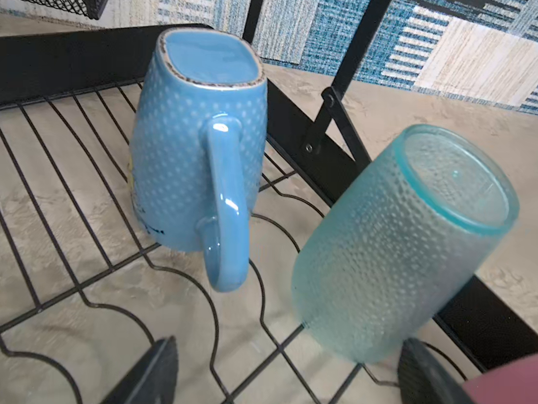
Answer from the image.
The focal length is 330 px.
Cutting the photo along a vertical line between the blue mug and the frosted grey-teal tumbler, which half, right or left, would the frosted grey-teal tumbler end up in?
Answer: right
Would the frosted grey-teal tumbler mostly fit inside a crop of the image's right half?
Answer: yes
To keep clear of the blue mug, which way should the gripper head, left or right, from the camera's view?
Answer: right
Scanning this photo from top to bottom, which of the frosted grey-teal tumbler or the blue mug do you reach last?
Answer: the frosted grey-teal tumbler
